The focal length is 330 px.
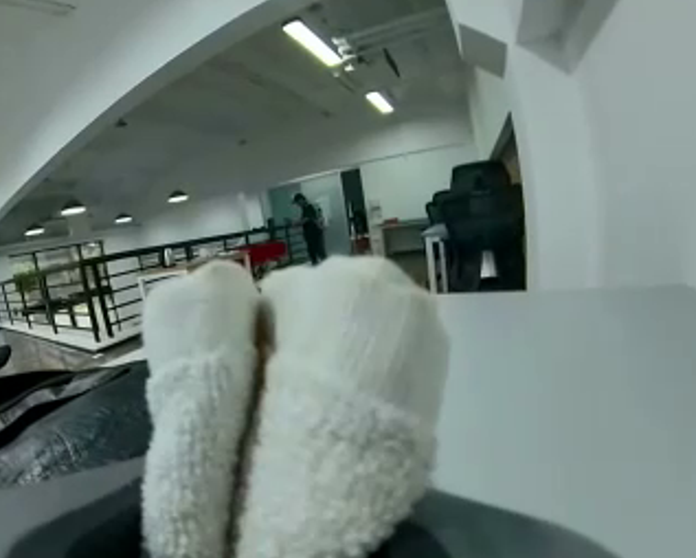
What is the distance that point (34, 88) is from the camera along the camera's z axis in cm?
229.7

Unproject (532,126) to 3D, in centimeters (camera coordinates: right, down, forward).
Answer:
(67.9, -52.9, 113.4)

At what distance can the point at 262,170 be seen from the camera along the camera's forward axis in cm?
523.1

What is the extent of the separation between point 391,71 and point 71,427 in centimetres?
520.5

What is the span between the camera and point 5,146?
279.7 centimetres

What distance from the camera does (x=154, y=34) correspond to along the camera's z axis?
5.493 ft

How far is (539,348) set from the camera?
1.329ft

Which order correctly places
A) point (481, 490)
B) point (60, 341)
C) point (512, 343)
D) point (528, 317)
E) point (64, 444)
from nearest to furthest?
1. point (64, 444)
2. point (481, 490)
3. point (512, 343)
4. point (528, 317)
5. point (60, 341)

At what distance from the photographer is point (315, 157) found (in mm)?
5416

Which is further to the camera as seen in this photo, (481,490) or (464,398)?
(464,398)

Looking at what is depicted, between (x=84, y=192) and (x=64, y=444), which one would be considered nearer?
(x=64, y=444)

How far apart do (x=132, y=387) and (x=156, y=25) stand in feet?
8.39

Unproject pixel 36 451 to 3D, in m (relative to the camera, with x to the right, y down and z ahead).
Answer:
(-0.152, 0.092, 0.106)

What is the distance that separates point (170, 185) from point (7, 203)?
262.5 cm

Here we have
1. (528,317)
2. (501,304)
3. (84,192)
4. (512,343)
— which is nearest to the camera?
(512,343)

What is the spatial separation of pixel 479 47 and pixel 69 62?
10.919 ft

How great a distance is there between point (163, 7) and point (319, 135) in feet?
13.00

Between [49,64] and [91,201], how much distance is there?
2.81 m

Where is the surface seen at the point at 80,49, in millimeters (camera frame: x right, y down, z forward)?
(-2200, -2150, 1953)

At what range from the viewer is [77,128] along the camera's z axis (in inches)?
83.46

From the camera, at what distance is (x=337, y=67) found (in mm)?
3863

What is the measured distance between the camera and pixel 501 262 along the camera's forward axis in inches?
80.40

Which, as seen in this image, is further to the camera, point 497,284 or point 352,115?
point 352,115
